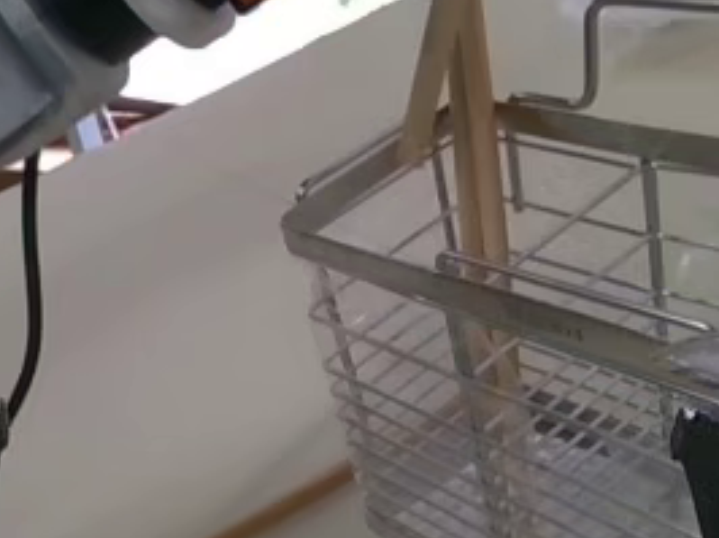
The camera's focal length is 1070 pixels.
How far from the camera would you say the spot at (244, 498) is, in cm? -> approximately 42.5 cm
What's nearer the camera in this picture, the spot at (447, 71) or the spot at (255, 112)? -> the spot at (447, 71)
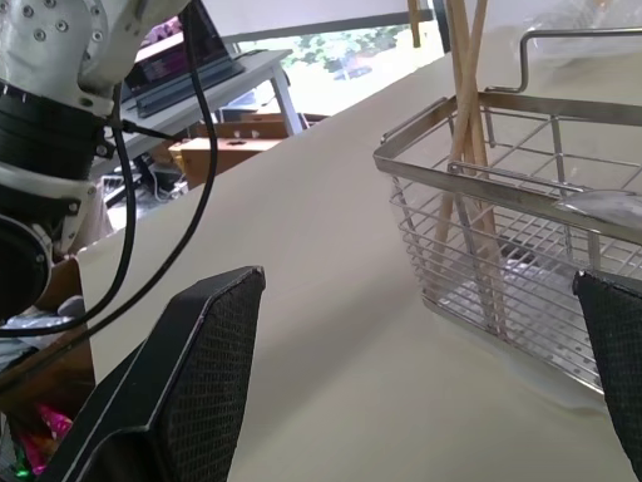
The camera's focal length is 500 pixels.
How far from the camera would you say the basket near (553, 203) is, in cm? -> approximately 19.1 cm
What's nearer the camera in this picture, the spot at (616, 20) or the spot at (495, 304)? -> the spot at (495, 304)
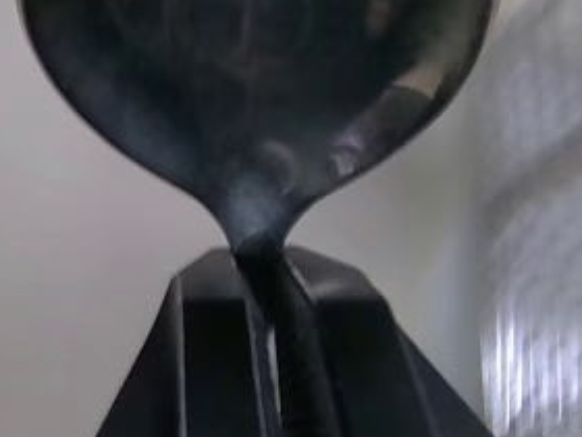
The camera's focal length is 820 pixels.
How far from the camera would you say the metal spoon near (256, 3) is, in cm? -> approximately 9.2 cm
